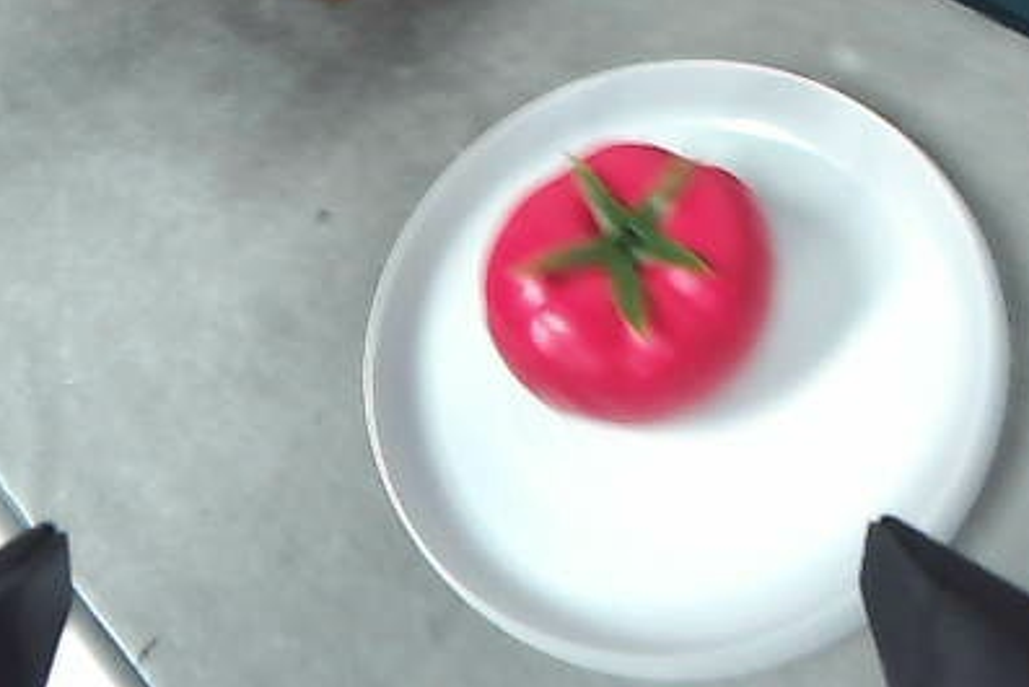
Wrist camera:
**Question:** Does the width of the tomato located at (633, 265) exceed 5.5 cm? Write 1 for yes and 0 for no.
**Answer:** 1

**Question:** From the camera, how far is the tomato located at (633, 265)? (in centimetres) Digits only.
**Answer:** 30.1

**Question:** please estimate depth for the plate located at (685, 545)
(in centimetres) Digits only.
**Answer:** 33.2

